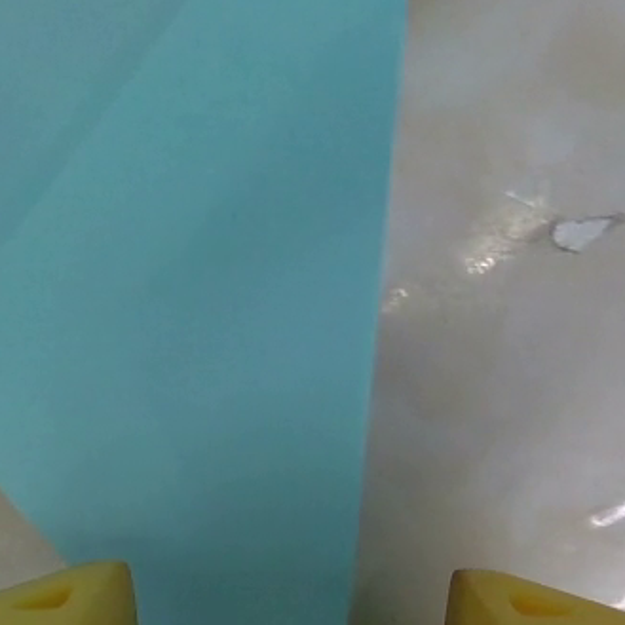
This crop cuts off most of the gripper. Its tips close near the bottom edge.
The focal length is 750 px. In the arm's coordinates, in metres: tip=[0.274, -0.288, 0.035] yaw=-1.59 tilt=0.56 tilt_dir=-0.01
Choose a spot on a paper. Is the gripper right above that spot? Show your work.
Paper: at (206, 287)
Going straight down, the gripper lands at: (292, 570)
Gap right in the picture ≈ -0.014 m
Gap up in the picture ≈ 0.044 m
Picture right, in the arm's axes = (cos(yaw), sin(yaw)) = (cos(-1.59), sin(-1.59)) = (-0.019, -1.000)
Picture up, in the arm's axes = (-sin(yaw), cos(yaw)) = (1.000, -0.019)
Move = gap right × picture right + gap up × picture up = -0.014 × (-0.019, -1.000) + 0.044 × (1.000, -0.019) = (0.044, 0.013) m
Target = tip + move = (0.274, -0.288) + (0.044, 0.013) = (0.318, -0.275) m
Length of the move = √(0.044² + 0.013²) = 0.046 m
Lined up (within 0.02 m)? 0.046 ≥ 0.02, so no
